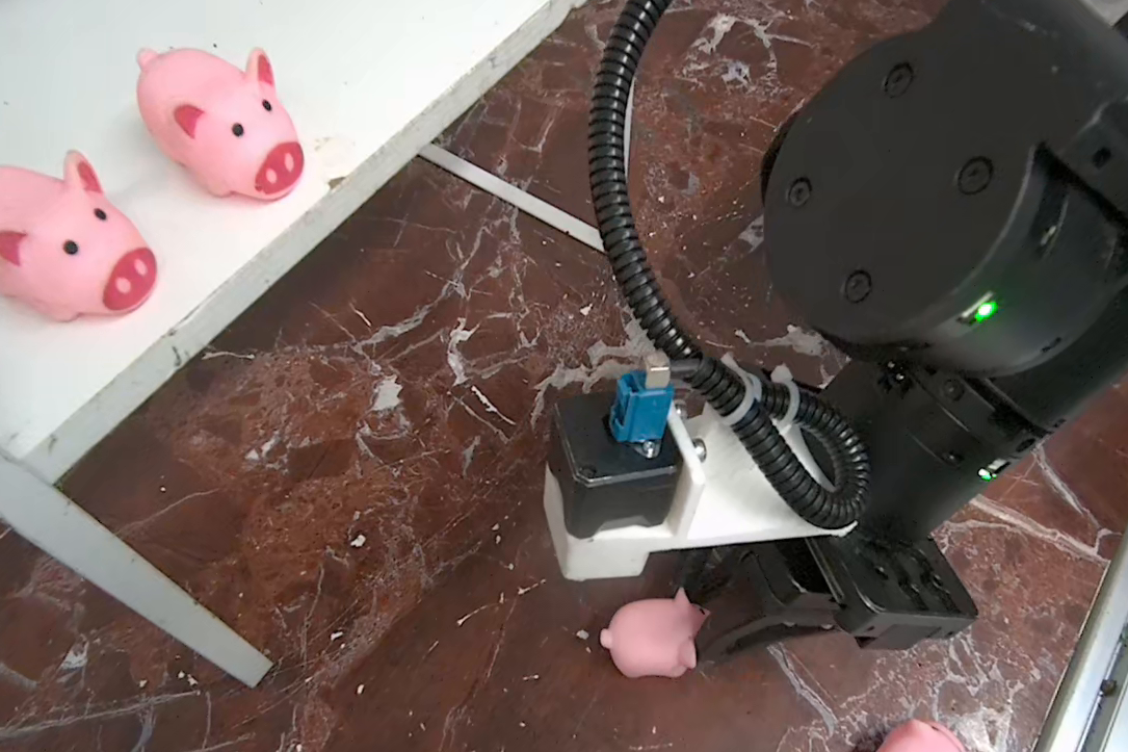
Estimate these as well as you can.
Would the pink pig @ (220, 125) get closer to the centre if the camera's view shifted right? no
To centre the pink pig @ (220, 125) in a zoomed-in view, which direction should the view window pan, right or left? left
